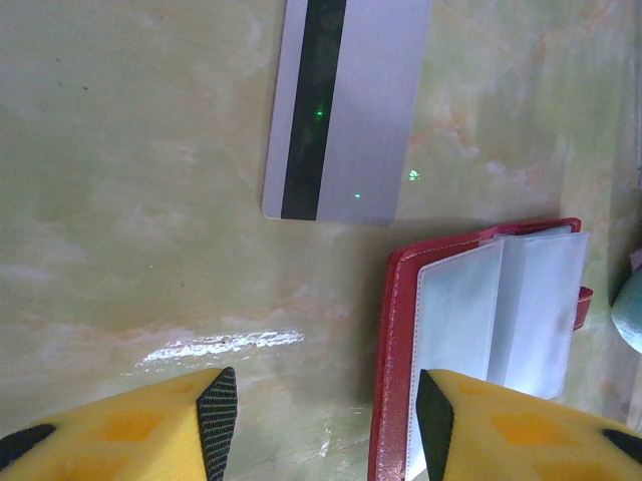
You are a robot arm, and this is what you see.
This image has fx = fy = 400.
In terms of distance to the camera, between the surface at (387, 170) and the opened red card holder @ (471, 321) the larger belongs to the opened red card holder @ (471, 321).
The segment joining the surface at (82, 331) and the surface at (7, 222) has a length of 0.029m.
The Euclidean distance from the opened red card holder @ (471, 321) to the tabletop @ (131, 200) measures 0.137m.
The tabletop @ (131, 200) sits 0.092m from the camera.
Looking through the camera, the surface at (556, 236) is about 0.187m away.
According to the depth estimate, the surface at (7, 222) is 0.080m from the camera.
